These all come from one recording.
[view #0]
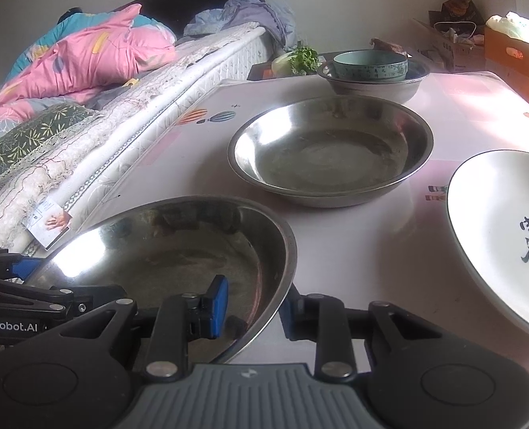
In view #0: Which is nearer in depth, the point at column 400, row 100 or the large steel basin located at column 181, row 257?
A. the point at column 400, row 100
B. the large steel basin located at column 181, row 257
B. the large steel basin located at column 181, row 257

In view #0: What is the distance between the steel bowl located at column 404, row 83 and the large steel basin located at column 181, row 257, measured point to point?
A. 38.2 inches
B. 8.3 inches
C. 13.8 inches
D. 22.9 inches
C. 13.8 inches

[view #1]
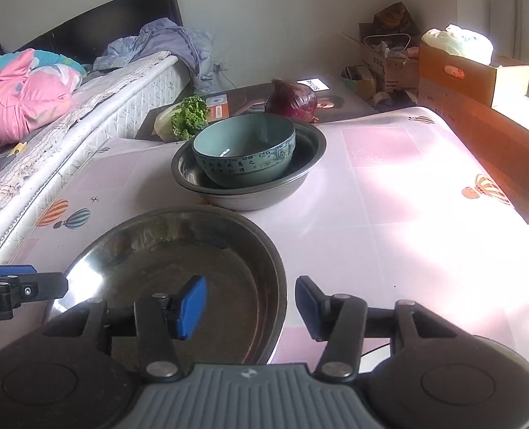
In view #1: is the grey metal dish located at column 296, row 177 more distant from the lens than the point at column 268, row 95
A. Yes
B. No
B. No

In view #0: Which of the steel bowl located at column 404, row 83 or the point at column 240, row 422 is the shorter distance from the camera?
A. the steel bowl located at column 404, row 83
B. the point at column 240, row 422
B. the point at column 240, row 422

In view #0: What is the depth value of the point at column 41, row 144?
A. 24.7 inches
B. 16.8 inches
B. 16.8 inches

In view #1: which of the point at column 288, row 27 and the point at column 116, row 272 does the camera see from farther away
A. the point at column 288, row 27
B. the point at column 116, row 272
A. the point at column 288, row 27

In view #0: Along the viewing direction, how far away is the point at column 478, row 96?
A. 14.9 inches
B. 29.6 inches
A. 14.9 inches

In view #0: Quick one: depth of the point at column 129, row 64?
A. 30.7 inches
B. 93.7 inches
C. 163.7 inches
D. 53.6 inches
A. 30.7 inches

